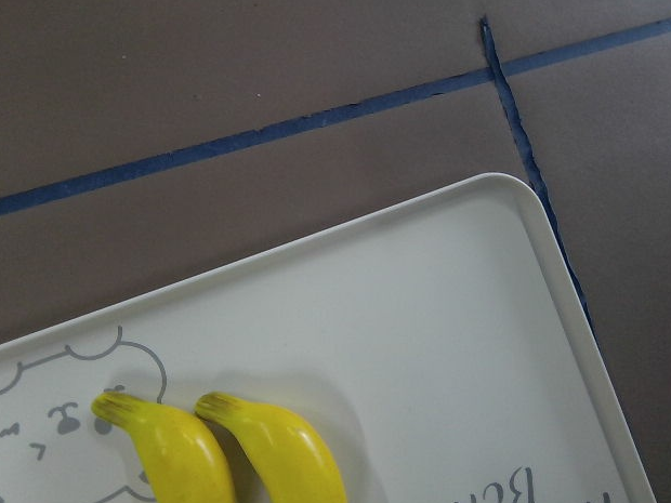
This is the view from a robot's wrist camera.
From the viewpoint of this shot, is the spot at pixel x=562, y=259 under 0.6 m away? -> yes
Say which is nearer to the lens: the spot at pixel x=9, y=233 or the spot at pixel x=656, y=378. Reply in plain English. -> The nearer one is the spot at pixel x=9, y=233.
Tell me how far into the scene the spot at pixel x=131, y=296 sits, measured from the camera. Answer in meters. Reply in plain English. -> About 0.290 m from the camera.
